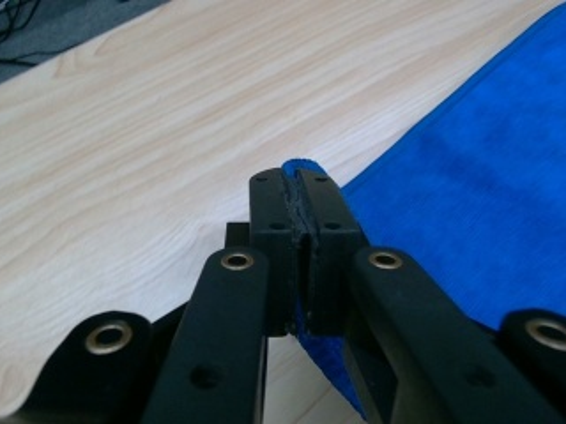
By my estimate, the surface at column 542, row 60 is 210 millimetres from the camera.
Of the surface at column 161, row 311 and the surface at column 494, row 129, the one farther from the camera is the surface at column 494, row 129.
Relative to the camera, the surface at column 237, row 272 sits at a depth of 75 millimetres.
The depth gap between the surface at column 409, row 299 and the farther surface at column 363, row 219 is 110 millimetres.
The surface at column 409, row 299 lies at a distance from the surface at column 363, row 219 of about 111 millimetres.
